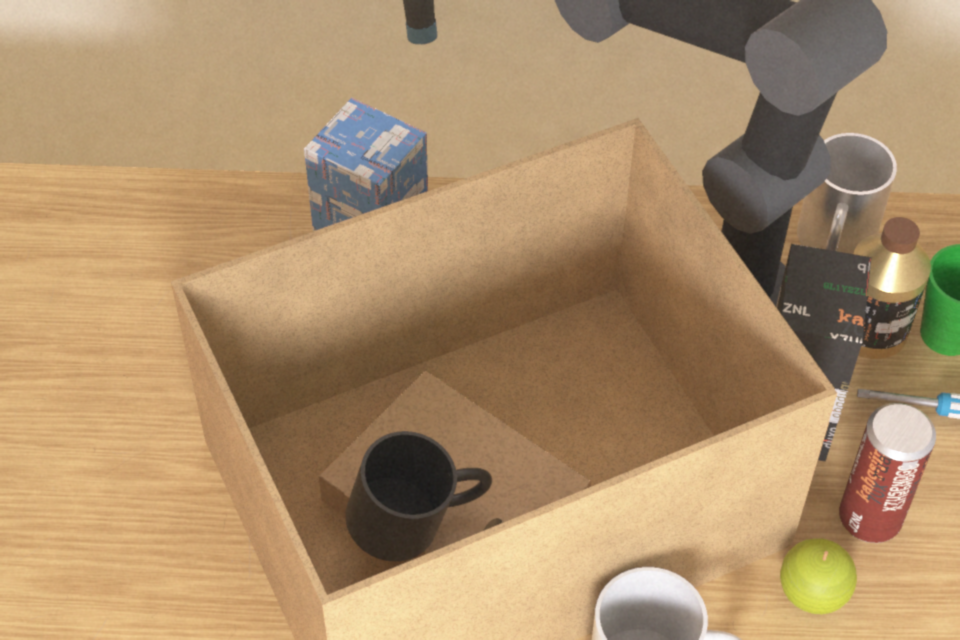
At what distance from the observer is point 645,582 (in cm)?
132.3

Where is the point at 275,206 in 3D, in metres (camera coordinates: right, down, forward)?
(-0.193, -0.107, 1.651)

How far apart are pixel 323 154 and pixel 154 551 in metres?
0.352

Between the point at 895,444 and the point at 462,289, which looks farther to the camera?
the point at 462,289

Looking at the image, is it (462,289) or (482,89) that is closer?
(462,289)

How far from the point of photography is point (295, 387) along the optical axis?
1.482 m

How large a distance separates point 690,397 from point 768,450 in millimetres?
238

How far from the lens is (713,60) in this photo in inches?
77.21

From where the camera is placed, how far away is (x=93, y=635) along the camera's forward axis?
1.382 metres

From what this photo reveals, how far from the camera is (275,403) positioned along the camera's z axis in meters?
1.486

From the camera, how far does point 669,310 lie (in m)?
1.490

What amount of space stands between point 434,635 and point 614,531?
0.493ft

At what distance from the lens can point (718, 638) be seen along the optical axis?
129.0 centimetres

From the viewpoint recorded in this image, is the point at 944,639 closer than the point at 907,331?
Yes

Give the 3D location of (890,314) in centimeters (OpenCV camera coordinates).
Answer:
(35.1, -0.5, 149.7)

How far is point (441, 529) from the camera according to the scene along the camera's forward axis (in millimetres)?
1393

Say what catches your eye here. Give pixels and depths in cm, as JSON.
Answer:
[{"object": "bottle", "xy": [892, 286], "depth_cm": 147.1}, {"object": "mug", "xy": [409, 489], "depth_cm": 140.2}]

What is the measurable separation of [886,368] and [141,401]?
2.142 feet
